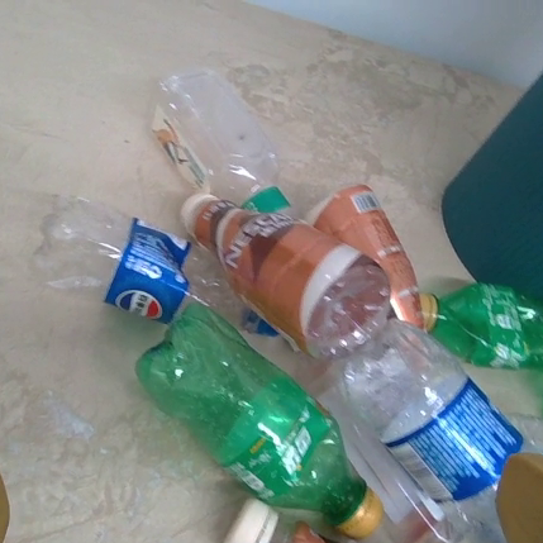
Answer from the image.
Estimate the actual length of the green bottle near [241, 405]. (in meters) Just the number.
0.156
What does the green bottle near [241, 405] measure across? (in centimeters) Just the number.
5.6
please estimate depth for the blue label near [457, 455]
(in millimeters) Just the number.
237
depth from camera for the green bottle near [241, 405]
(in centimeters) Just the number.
25.1
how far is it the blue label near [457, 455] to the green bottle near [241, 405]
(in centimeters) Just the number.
10.8
